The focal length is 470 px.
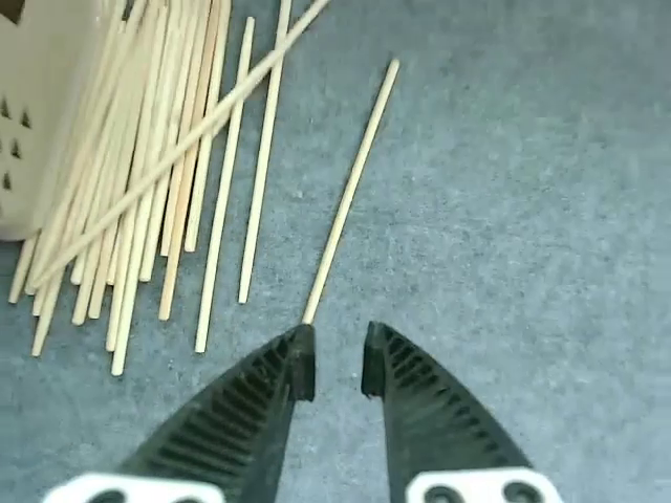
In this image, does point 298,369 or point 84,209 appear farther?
point 84,209

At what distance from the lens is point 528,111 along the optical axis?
1.012 ft

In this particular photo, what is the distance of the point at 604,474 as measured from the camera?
0.975ft

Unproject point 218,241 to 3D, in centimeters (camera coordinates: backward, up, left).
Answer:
(-27.9, 0.6, 7.7)

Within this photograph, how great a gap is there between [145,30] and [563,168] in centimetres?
27.4

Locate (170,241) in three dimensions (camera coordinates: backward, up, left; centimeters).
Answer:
(-27.7, 0.6, 10.5)

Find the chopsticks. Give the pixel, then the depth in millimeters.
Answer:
[137,199], 274 millimeters

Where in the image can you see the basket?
[26, 136]

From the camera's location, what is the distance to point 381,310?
289 mm

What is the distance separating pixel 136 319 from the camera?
0.272m

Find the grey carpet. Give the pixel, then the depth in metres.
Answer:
(524, 210), 0.304 metres

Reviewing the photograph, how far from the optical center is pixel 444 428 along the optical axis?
0.091 meters

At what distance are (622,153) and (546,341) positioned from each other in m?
0.134

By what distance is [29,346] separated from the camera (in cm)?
26.4

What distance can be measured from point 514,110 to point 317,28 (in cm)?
13.6

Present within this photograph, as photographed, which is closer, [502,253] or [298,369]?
[298,369]

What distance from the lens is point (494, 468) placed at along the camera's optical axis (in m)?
0.080

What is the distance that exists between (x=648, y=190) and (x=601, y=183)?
33 mm

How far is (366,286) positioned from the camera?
0.949 feet
